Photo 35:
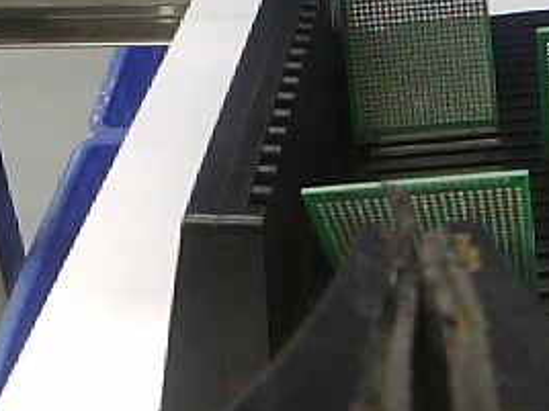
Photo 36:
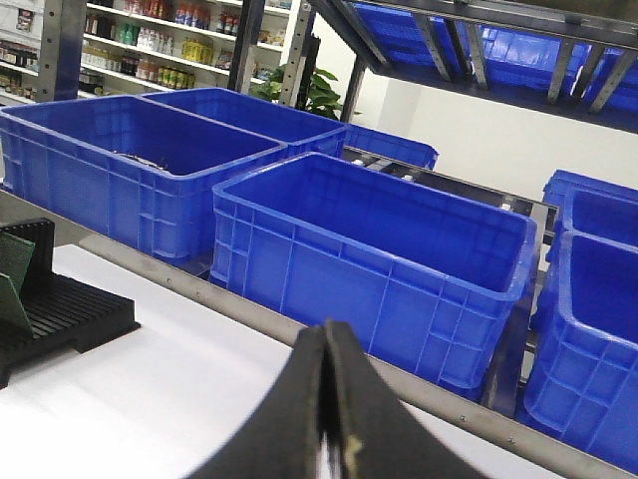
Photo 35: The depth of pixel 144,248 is 40.4cm.
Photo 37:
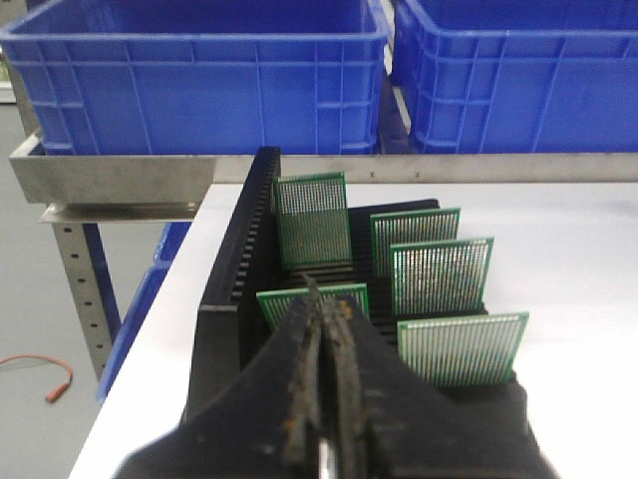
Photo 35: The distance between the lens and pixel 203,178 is 27.3cm.
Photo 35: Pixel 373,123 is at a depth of 41.1cm.
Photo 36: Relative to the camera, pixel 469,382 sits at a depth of 60.5cm.
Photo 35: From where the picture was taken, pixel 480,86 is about 40.0cm away.
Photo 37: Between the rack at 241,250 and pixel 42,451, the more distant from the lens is pixel 42,451.
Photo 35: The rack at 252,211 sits 25.9cm from the camera.
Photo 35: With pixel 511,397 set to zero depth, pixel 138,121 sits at 39.4cm.
